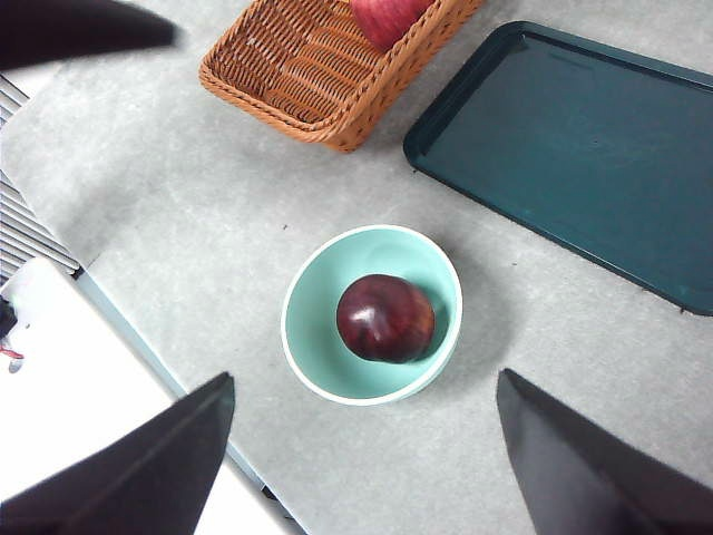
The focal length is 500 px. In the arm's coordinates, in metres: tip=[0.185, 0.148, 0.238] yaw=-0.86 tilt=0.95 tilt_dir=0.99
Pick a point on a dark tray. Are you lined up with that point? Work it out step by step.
Dark tray: at (579, 146)
Spot straight below the gripper: (497, 490)
Gap right in the picture ≈ 0.091 m
Gap up in the picture ≈ 0.229 m
Picture right, in the arm's axes = (cos(yaw), sin(yaw)) = (cos(-0.86), sin(-0.86)) = (0.652, -0.758)
Picture up, in the arm's axes = (-sin(yaw), cos(yaw)) = (0.758, 0.652)
Move = gap right × picture right + gap up × picture up = 0.091 × (0.652, -0.758) + 0.229 × (0.758, 0.652) = (0.233, 0.080) m
Goal = tip + move = (0.185, 0.148) + (0.233, 0.080) = (0.418, 0.228) m
Distance to move = √(0.233² + 0.080²) = 0.246 m
Lined up (within 0.02 m)? 0.246 ≥ 0.02, so no
